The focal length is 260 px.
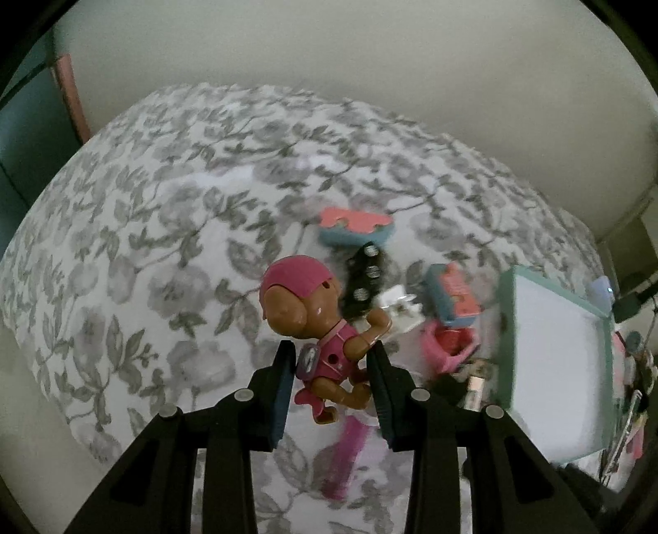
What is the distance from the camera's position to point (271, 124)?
0.360 meters

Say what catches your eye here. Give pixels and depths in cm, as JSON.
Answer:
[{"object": "floral bed cover", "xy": [164, 230], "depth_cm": 24.1}, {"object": "pink comb", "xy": [346, 458], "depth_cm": 15.2}]

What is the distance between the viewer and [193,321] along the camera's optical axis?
0.654ft

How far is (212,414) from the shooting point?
6.6 cm

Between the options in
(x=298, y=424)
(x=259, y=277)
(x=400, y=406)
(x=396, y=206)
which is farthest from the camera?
(x=396, y=206)

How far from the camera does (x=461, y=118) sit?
0.402m

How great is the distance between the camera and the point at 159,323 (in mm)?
193

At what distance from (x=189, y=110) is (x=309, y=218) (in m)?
0.392

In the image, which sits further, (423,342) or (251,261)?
(251,261)

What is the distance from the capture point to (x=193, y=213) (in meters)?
0.256

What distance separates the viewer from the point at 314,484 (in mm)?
144

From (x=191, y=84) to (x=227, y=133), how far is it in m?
0.361

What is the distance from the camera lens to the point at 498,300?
24.5cm

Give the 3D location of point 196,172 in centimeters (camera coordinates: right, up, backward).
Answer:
(-17.6, 12.9, -29.0)

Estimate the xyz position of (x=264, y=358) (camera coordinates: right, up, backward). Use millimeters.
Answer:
(-53, -74, -193)

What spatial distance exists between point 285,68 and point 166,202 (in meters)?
0.410

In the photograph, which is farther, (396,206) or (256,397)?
(396,206)

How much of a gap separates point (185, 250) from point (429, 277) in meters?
0.246
